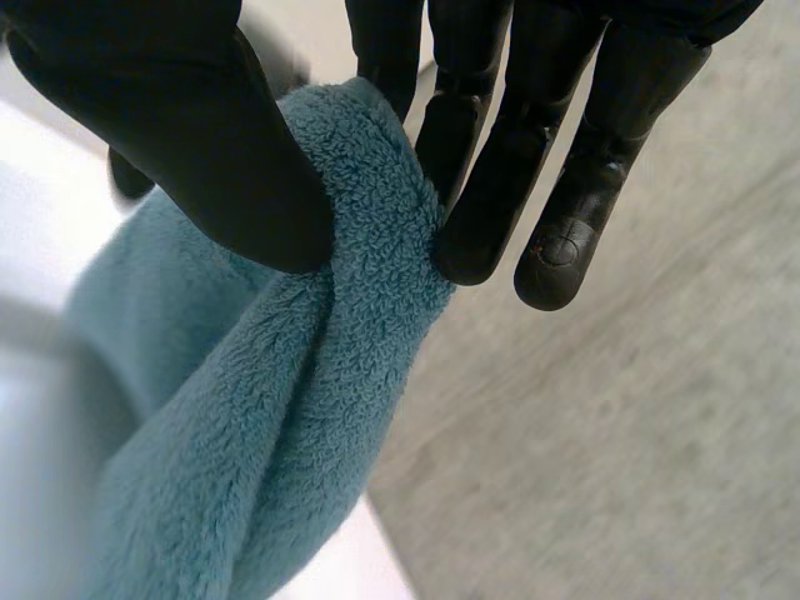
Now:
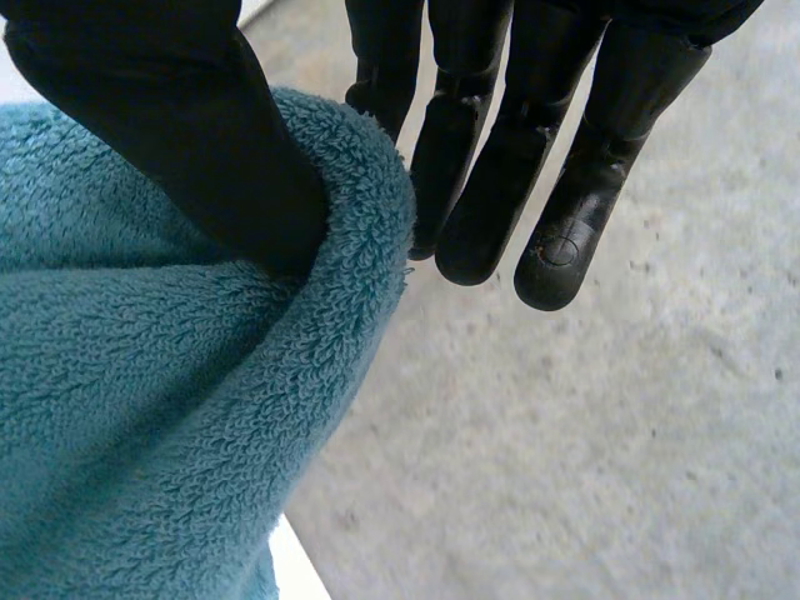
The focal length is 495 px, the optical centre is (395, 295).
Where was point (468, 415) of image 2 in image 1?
[603, 501]
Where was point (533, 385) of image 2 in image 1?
[676, 474]
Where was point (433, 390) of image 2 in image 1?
[564, 471]
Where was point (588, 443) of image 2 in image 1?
[746, 545]
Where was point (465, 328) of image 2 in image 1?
[597, 407]
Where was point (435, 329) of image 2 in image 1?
[565, 407]
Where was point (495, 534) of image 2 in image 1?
out of view
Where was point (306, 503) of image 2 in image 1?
[432, 578]
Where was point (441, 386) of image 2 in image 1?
[573, 468]
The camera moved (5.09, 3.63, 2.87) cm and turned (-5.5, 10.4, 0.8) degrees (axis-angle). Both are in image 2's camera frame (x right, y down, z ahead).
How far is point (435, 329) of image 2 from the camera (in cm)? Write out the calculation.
In image 1: (565, 407)
Lens distortion: small
Without the rotation = (565, 407) rotated by (5.5, -10.4, -0.8) degrees = (469, 352)
Parallax in x = 469 − 435 = 34 px
Pixels from centre = 469 − 395 = 74 px
Depth = (focal length × move right − pixels from centre × move ahead) / parallax = (495 × 5.09 − 74 × 2.87) / 34 = (2519.55 − 212.38) / 34 = 2307.17 / 34 = 67.9 cm
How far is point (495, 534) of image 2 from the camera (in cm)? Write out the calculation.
In image 1: out of view, so can't triangulate
Estimated depth ≈ 59.2 cm
